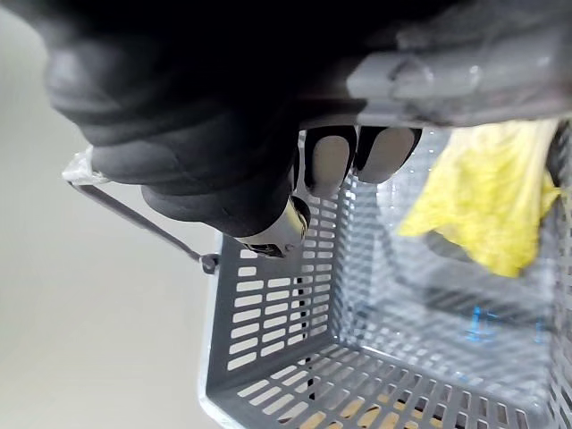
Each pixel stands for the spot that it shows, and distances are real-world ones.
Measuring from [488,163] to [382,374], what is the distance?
21.1 cm

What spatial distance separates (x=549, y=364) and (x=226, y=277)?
27.6 centimetres

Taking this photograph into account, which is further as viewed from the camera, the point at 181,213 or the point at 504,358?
the point at 504,358

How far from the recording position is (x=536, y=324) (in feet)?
0.73

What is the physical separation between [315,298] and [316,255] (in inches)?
2.02

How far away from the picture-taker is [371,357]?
28.3 cm

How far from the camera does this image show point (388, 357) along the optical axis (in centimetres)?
28.2

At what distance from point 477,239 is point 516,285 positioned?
5.1cm

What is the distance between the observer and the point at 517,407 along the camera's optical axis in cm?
21.2

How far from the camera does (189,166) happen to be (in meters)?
0.06

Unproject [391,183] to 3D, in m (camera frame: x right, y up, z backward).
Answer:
(0.126, 0.044, -0.299)

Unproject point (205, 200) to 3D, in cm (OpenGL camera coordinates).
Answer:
(-2.0, 0.6, -7.2)

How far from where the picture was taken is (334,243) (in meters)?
0.33

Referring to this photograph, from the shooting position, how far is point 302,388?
0.24m

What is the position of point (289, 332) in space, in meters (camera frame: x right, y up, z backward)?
(0.012, -0.118, -0.292)

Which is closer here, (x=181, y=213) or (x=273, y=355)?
(x=181, y=213)

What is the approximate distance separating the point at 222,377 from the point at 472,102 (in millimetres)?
259

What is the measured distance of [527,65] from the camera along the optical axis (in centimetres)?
4.5

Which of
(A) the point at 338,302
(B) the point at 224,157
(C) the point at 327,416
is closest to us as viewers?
(B) the point at 224,157

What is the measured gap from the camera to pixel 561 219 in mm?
205

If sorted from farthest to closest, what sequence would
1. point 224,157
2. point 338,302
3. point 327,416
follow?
point 338,302, point 327,416, point 224,157

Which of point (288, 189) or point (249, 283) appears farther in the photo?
point (249, 283)

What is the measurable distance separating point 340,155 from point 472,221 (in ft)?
0.70
